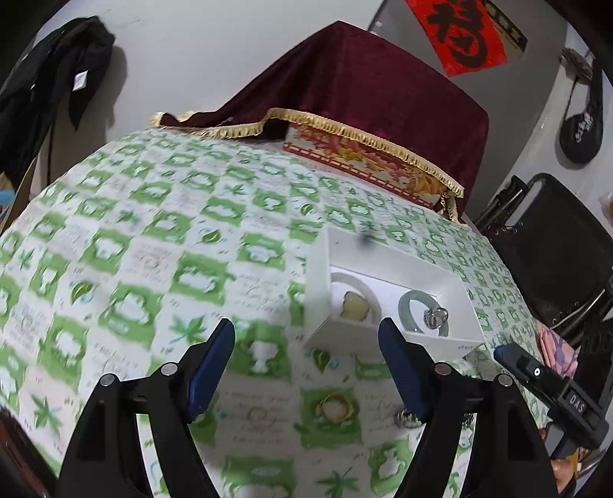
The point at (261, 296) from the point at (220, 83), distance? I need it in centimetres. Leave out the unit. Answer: 67.3
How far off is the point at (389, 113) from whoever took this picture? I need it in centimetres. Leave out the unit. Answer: 38.6
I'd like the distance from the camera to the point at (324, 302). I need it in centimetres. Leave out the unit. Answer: 15.3
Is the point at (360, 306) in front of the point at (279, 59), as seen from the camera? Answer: Yes
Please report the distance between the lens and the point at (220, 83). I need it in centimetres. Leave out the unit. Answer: 50.9
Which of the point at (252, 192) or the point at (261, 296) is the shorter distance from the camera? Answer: point at (261, 296)
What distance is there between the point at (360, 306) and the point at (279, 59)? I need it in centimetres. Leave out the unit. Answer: 44.0
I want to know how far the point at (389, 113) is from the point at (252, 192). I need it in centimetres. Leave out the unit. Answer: 33.0
